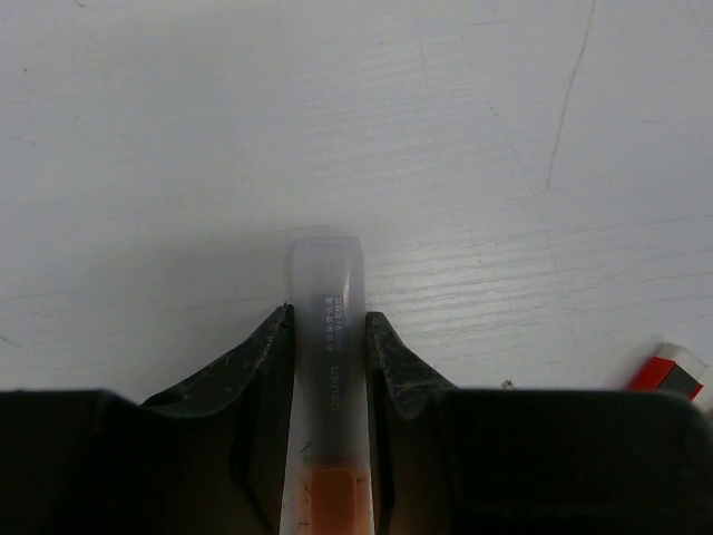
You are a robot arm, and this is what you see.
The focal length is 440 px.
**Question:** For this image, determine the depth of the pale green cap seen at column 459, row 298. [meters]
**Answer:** I can't tell, because I don't see any pale green cap.

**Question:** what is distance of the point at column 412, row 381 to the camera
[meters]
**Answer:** 0.085 m.

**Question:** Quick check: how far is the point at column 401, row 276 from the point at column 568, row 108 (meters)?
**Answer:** 0.088 m.

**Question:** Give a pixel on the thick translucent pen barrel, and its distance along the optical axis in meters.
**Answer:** column 324, row 268, 0.141 m

